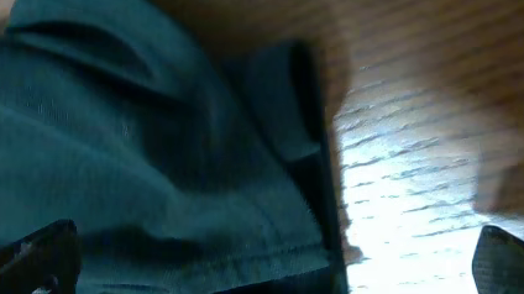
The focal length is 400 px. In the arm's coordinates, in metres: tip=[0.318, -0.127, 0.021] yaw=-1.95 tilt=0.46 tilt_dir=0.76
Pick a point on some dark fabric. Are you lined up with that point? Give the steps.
Dark fabric: at (78, 121)
Going straight down, the gripper lands at: (315, 204)
Error right in the image: about -0.087 m
Error up in the image: about 0.018 m
Image right, in the arm's axes = (cos(yaw), sin(yaw)) = (cos(-1.95), sin(-1.95)) = (-0.370, -0.929)
Image up, in the arm's axes = (-sin(yaw), cos(yaw)) = (0.929, -0.370)
Move = error right * image right + error up * image up = -0.087 * (-0.370, -0.929) + 0.018 * (0.929, -0.370) = (0.049, 0.074) m
Target = tip + move = (0.318, -0.127) + (0.049, 0.074) = (0.367, -0.053) m
Distance to move = sqrt(0.049^2 + 0.074^2) = 0.089 m
Lined up (within 0.02 m)? 0.089 >= 0.02, so no
